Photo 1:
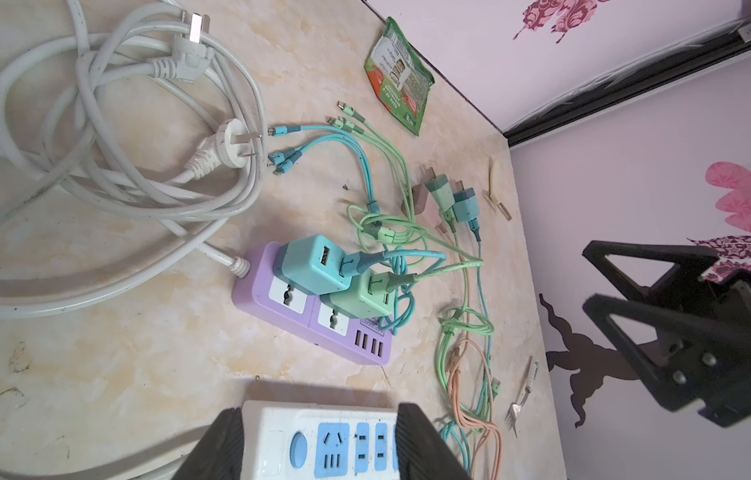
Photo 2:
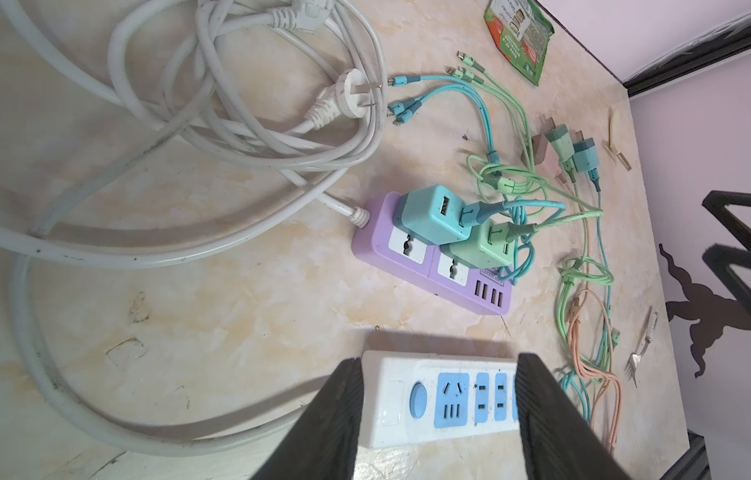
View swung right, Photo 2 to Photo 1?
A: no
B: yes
B
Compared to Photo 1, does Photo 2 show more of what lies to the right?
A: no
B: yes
A
